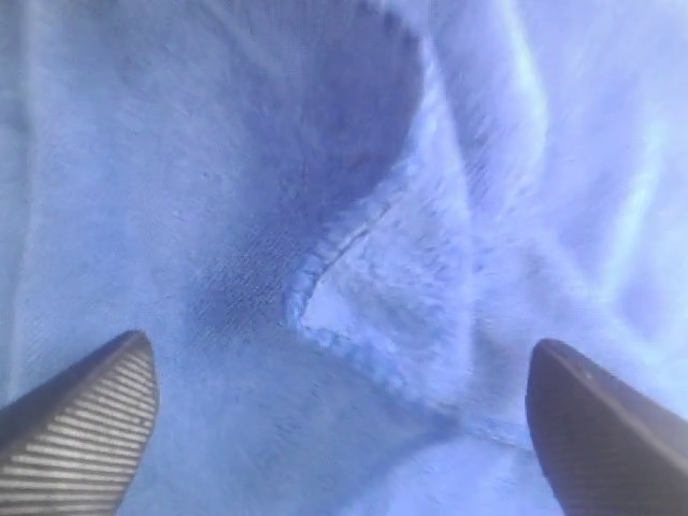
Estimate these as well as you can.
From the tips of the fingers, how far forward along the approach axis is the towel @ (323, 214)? 2.9 cm.
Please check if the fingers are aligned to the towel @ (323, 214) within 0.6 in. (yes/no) No.
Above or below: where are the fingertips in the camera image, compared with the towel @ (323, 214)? Below.
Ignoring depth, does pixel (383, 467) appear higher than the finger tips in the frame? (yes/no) No.
